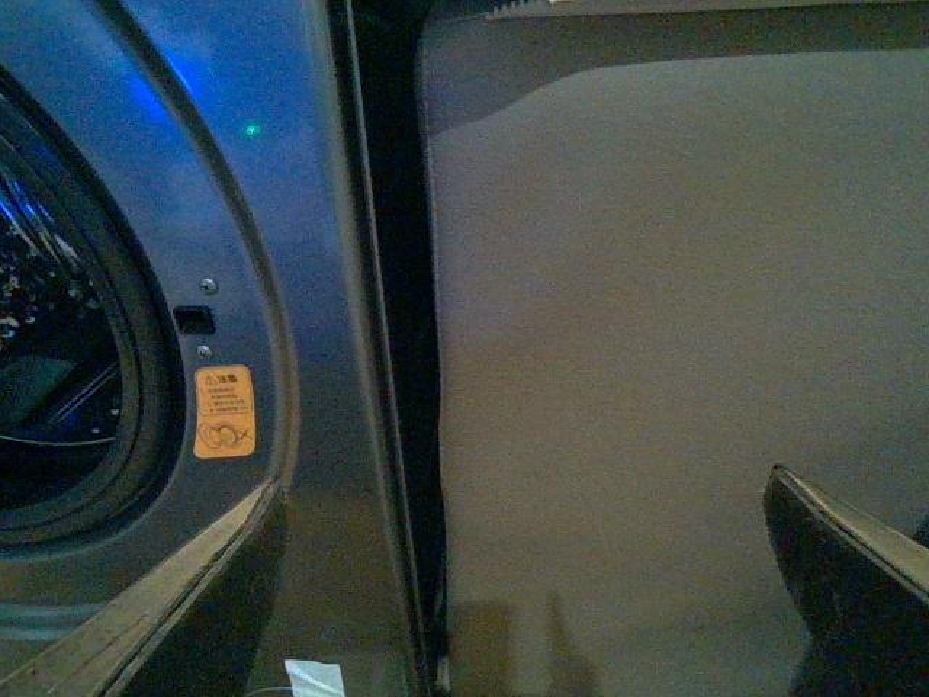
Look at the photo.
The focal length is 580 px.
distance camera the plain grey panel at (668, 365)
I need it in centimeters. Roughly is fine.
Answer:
30 cm
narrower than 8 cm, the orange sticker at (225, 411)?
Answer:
yes
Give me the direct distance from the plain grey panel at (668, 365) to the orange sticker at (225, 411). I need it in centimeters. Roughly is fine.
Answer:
24 cm
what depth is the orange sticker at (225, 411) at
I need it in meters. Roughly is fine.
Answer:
0.31 m
